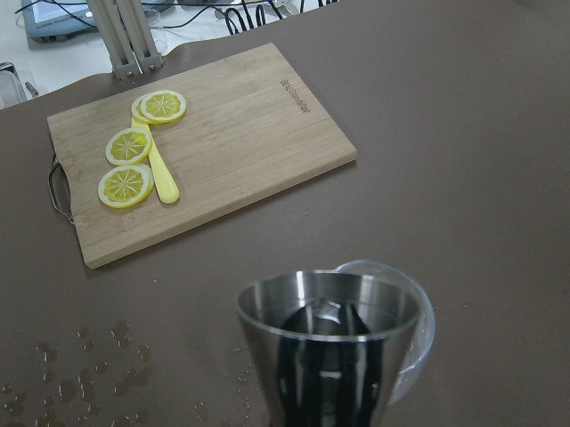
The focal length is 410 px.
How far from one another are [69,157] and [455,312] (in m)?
0.468

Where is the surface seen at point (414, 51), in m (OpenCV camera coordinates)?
(0.191, -0.245, 0.614)

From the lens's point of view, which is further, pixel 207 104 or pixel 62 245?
pixel 207 104

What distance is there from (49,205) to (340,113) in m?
0.378

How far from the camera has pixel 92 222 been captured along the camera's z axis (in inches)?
17.78

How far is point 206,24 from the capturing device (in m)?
0.824

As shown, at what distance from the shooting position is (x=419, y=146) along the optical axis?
1.699 feet

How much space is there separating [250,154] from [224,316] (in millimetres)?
195

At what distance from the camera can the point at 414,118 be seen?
1.781 feet

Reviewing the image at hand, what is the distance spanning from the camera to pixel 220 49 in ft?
2.059

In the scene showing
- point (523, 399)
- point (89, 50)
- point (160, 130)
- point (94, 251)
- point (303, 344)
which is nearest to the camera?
point (303, 344)

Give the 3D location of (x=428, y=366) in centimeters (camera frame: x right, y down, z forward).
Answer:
(13.2, 13.8, 38.1)

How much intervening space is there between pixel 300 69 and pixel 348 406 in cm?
48.7

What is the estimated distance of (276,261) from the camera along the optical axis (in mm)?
440

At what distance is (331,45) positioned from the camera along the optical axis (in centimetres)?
62.5

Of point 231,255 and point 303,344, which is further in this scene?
point 231,255

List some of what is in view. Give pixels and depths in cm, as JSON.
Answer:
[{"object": "cup", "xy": [329, 348], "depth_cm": 21.4}]

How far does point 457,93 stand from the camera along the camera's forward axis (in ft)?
1.852
